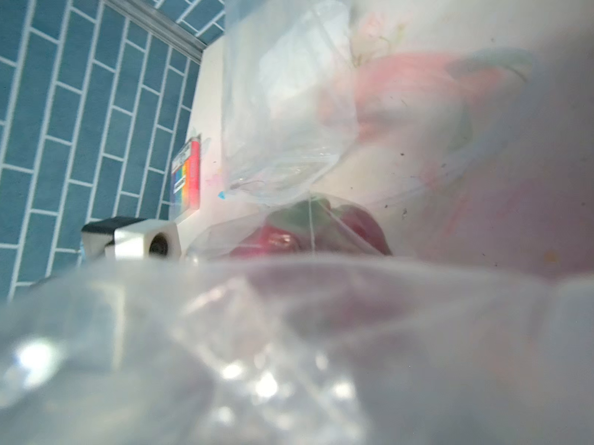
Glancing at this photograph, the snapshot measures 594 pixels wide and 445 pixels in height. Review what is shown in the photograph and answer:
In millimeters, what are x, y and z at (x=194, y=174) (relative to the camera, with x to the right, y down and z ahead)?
(-184, -80, 455)

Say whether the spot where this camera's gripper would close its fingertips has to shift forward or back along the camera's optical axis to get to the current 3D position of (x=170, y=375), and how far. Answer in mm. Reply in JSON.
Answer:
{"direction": "forward", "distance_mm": 55}

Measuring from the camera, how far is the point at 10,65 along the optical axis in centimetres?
40.9

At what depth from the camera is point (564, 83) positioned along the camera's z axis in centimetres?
14.7

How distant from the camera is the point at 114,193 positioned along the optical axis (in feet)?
1.713

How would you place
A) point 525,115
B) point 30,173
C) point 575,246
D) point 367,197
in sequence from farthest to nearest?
point 30,173, point 367,197, point 525,115, point 575,246

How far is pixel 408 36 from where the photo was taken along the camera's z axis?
22.1cm

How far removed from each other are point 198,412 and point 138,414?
0.049 metres

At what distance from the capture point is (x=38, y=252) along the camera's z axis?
1.480ft

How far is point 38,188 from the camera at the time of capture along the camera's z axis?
1.452 feet

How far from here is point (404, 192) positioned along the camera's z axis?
0.200m

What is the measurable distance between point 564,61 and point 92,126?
650 mm

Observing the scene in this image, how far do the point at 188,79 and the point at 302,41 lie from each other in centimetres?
39.9

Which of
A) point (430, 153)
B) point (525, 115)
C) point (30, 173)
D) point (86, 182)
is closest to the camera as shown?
point (525, 115)

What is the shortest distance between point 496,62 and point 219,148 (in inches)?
14.57

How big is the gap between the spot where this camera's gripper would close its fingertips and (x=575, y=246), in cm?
15.9

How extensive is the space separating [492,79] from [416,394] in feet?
0.635

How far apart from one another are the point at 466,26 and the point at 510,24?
2.8 cm

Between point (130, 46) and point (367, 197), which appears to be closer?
point (367, 197)

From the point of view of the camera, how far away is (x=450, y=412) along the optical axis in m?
0.067

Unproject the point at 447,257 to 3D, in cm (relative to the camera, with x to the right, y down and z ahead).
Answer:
(10.4, 2.3, 17.3)

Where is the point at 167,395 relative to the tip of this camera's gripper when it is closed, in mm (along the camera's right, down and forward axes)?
(-74, 37, 44)

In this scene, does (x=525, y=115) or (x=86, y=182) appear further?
(x=86, y=182)

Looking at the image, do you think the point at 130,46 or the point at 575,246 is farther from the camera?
the point at 130,46

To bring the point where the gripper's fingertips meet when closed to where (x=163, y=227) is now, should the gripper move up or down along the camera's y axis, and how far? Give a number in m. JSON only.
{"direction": "up", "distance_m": 0.049}

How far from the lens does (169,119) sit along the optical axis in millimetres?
579

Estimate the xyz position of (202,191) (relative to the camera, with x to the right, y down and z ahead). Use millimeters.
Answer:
(-166, -50, 445)
